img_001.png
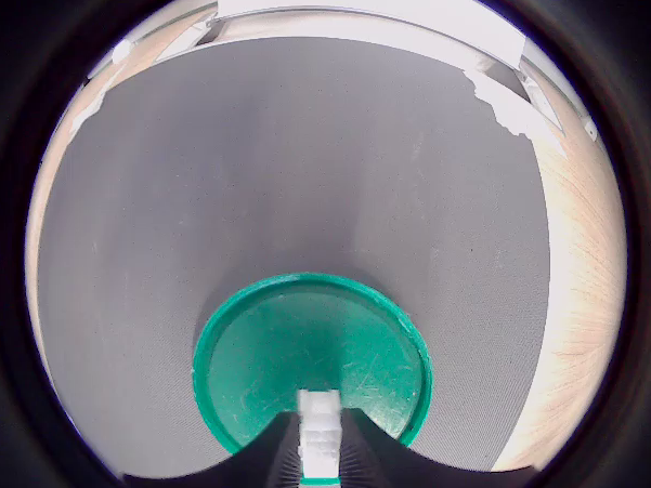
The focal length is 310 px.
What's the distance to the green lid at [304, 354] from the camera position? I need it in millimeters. 96
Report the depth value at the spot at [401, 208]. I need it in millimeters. 110
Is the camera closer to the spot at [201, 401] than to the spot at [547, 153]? yes
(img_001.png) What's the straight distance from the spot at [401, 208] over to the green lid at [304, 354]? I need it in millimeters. 62
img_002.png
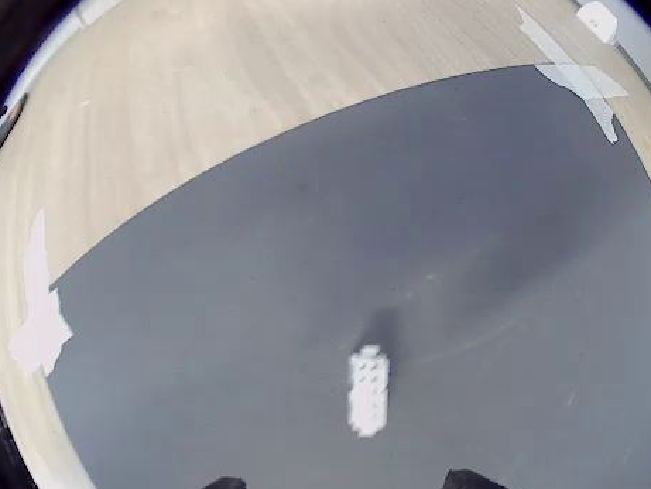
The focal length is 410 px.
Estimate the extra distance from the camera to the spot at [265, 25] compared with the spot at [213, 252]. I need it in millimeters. 33
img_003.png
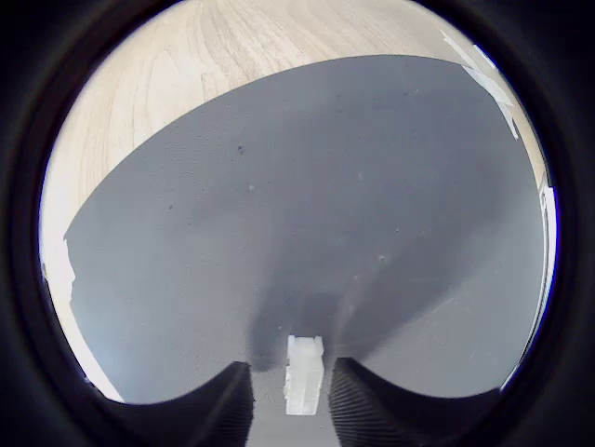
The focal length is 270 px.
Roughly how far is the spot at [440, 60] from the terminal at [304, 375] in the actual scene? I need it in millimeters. 178
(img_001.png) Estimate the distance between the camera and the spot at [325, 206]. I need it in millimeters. 109
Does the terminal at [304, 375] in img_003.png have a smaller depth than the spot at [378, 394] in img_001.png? yes
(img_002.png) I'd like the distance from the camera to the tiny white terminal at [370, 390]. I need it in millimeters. 124
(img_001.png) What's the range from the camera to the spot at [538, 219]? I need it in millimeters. 111
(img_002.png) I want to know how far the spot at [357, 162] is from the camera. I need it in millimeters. 165
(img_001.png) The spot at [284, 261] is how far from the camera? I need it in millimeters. 105
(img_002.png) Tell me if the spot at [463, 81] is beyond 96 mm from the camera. yes
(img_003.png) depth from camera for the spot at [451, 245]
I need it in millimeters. 90
